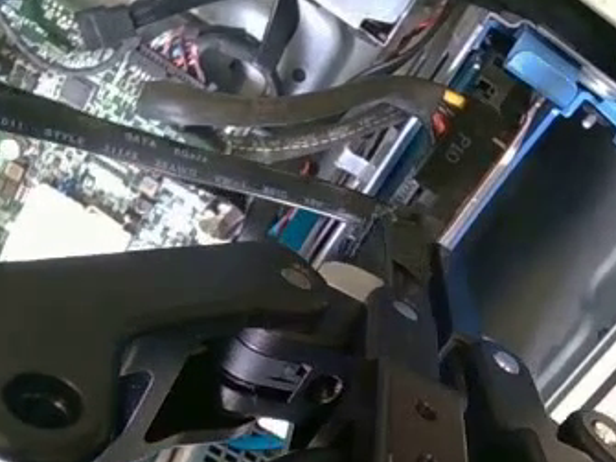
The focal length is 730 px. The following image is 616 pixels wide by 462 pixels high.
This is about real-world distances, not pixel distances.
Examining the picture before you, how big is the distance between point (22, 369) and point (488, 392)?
67 millimetres

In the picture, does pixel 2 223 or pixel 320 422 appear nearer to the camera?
pixel 320 422

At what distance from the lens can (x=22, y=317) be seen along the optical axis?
78 mm

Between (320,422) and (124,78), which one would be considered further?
(124,78)

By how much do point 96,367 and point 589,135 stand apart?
0.747ft

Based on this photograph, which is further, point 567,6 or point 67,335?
point 567,6

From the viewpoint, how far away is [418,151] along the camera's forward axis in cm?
17.4

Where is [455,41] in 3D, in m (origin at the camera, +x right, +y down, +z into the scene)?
(0.038, -0.048, 0.188)

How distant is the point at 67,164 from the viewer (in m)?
0.326

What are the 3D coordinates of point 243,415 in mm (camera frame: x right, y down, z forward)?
(-9, 27, 107)

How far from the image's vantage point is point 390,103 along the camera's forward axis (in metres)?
0.164

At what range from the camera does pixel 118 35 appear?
0.282m

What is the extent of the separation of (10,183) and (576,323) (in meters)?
0.247

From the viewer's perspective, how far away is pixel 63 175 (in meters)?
0.327

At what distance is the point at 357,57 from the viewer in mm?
306

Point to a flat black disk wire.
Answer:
[171,144]

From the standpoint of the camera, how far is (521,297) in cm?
23.4
